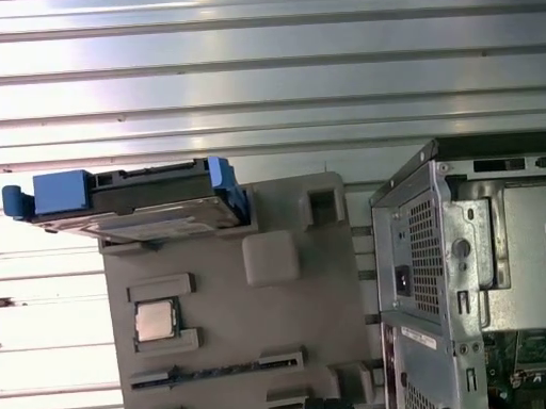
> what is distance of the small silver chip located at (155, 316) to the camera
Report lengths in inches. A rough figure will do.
14 in
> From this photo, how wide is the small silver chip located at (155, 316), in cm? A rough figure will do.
3 cm
